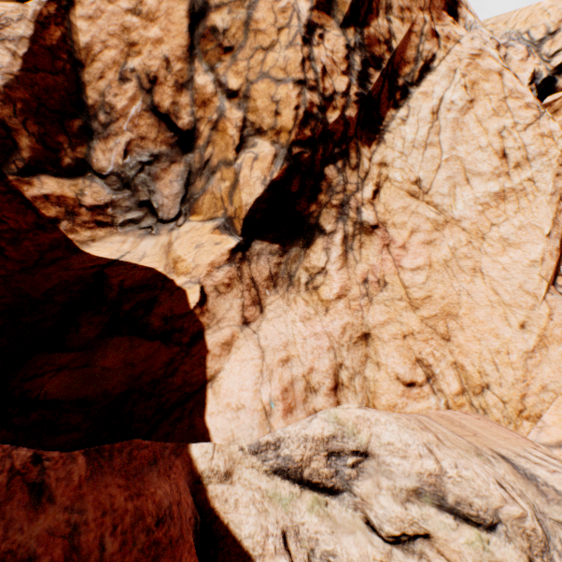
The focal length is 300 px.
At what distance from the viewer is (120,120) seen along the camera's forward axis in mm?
12398

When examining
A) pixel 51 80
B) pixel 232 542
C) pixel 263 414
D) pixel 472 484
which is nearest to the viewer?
pixel 232 542

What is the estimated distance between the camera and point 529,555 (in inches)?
208

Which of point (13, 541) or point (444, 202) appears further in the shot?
point (444, 202)

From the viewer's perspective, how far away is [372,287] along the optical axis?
444 inches

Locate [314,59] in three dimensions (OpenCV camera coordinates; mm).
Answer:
(1169, -7886, 10716)

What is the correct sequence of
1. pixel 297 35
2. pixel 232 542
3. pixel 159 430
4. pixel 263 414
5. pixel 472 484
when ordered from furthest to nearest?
pixel 297 35 > pixel 263 414 > pixel 159 430 > pixel 472 484 > pixel 232 542

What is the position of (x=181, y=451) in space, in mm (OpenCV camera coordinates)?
(-1866, 3191, 5551)

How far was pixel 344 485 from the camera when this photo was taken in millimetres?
6318

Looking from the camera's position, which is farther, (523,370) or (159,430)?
(523,370)

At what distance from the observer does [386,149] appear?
12.9 metres

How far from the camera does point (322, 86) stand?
1084 centimetres

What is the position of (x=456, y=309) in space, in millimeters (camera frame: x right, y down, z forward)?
(6682, 1094, 11439)

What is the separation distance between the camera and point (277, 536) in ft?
18.2

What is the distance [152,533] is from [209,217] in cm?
978

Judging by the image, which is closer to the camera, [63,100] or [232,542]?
[232,542]

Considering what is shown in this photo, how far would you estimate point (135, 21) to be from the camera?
11.9 m

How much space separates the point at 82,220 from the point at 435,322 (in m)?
13.8

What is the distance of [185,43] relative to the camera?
11442 mm

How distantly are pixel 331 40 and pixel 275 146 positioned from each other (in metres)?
4.72

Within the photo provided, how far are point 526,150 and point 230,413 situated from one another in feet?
55.5

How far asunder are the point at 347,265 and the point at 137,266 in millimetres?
7609

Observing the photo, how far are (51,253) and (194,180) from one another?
5714 mm
